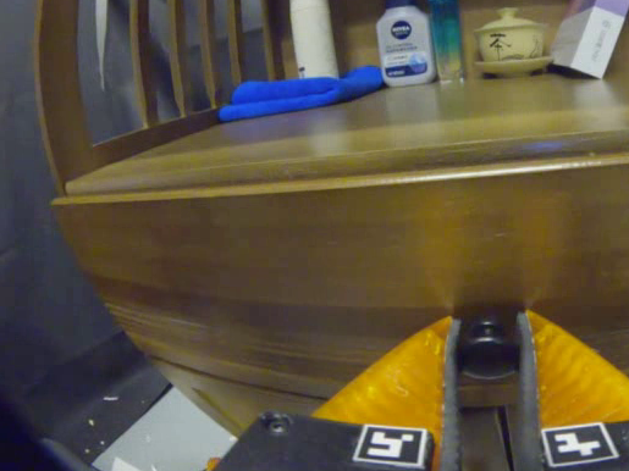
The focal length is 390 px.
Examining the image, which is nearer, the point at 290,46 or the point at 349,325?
the point at 349,325

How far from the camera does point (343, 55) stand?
1.497 ft

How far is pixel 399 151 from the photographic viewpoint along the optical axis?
13.3cm

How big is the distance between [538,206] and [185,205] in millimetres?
150

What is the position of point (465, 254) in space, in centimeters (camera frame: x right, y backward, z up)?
(5.2, -13.1, -0.8)

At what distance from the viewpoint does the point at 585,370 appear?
93 mm

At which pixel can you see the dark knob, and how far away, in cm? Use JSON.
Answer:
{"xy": [486, 352], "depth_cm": 12.3}

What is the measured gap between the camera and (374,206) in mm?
136

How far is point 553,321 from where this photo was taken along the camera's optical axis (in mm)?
129

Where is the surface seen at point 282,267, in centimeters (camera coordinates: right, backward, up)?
(-1.4, -16.9, -1.6)

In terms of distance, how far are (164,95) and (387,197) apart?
11.79 inches

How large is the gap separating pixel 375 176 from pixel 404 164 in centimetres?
1.1

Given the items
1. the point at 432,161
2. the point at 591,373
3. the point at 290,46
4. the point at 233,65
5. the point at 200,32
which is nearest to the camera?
the point at 591,373

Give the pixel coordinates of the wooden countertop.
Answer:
(558, 117)

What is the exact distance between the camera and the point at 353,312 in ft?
0.544

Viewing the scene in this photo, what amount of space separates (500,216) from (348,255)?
0.196 ft

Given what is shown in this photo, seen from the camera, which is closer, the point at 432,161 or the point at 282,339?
the point at 432,161

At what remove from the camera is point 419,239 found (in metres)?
0.135

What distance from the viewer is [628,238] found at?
0.102m
